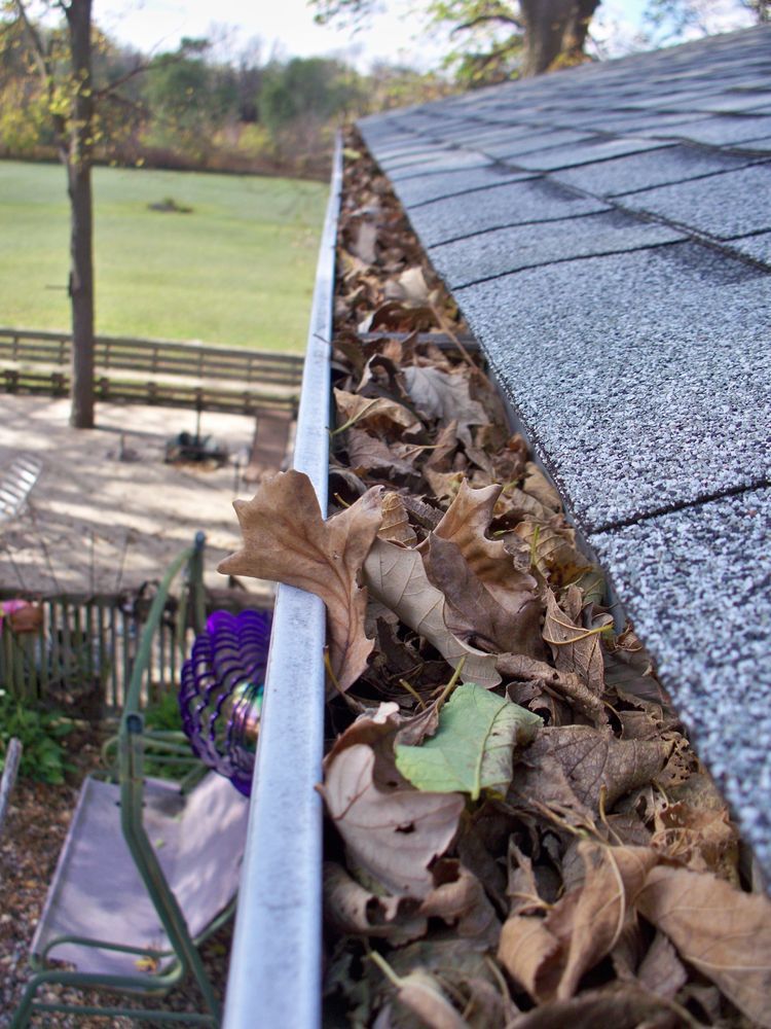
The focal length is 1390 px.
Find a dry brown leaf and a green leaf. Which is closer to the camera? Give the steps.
Dry brown leaf: at (313, 557), depth: about 82.3 cm
Green leaf: at (469, 744), depth: about 71.8 cm
Compare the depths: 71.8 < 82.3
Answer: green leaf
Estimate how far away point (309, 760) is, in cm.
67.6
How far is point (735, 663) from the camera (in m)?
0.615
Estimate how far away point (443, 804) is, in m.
0.695
